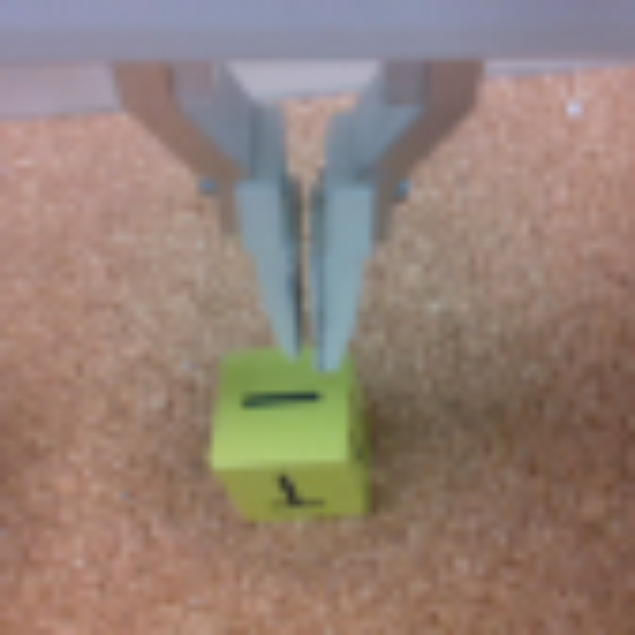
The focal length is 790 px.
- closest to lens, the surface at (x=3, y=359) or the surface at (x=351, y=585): surface at (x=351, y=585)
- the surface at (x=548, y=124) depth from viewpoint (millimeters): 284
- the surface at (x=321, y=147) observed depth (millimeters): 290
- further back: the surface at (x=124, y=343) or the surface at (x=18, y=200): surface at (x=18, y=200)
